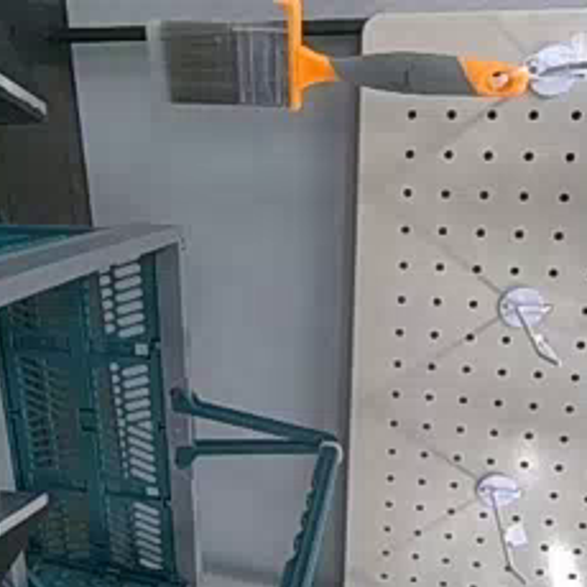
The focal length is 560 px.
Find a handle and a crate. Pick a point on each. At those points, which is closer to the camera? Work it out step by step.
Handle: at (407, 72), depth ≈ 33.1 cm
Crate: at (39, 325), depth ≈ 40.7 cm
Compare the depths: 33.1 < 40.7
Closer to the camera: handle
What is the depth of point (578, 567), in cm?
51.0
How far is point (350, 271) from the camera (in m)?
0.496
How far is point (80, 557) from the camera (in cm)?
46.3
